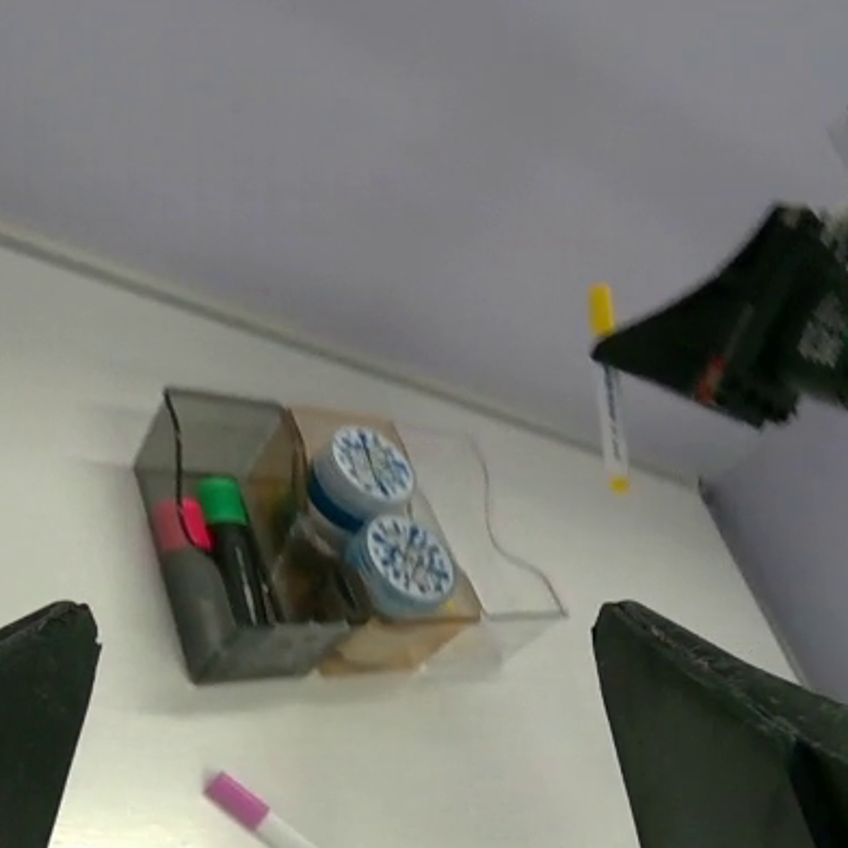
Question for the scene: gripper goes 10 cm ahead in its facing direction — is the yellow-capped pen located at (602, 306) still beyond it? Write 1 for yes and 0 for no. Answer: 1
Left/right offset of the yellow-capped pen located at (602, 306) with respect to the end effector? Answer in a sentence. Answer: Laterally, the yellow-capped pen located at (602, 306) lies away from the gripper tips by 13.9 cm right.
